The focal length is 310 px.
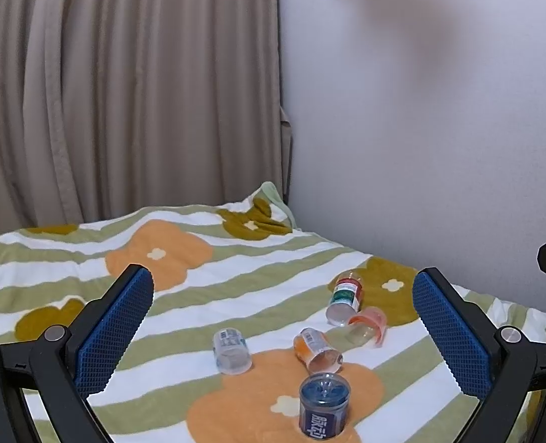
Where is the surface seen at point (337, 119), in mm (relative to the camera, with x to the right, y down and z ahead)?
(199, -313, 905)

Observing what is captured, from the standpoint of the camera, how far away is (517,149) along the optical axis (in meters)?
0.509

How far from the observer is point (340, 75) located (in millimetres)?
842

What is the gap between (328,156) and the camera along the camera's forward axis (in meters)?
0.984

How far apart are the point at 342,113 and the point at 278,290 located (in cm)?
55.1

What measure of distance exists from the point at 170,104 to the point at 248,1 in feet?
1.524

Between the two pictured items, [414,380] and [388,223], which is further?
[388,223]

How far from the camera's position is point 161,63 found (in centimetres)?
86.2

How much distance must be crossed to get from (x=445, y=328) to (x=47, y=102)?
986 mm

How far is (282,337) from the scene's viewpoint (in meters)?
0.562

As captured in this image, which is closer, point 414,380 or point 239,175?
point 414,380

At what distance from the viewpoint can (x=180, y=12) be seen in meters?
0.824

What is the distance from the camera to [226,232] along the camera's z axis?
943mm

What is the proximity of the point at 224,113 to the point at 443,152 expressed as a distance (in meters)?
0.728

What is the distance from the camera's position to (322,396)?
327 millimetres

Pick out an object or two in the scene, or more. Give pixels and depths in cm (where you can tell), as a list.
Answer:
- pink cup (365, 325): 51.9 cm
- curtain (83, 48): 71.1 cm
- orange cup (319, 350): 44.0 cm
- blanket (33, 274): 63.0 cm
- blue cup (324, 405): 31.5 cm
- clear cup (231, 351)

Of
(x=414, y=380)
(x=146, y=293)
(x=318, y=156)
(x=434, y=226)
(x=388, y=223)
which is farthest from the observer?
(x=318, y=156)

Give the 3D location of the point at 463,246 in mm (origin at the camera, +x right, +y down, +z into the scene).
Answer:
(486, 75, 687)
